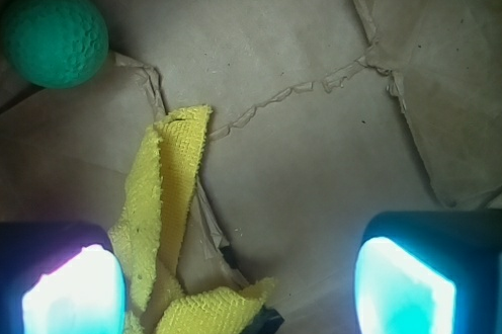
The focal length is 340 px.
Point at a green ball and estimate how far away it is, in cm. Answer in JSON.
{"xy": [55, 36], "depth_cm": 11.5}
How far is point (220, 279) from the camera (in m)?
0.161
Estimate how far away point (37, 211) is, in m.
0.168
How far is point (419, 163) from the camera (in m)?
0.155
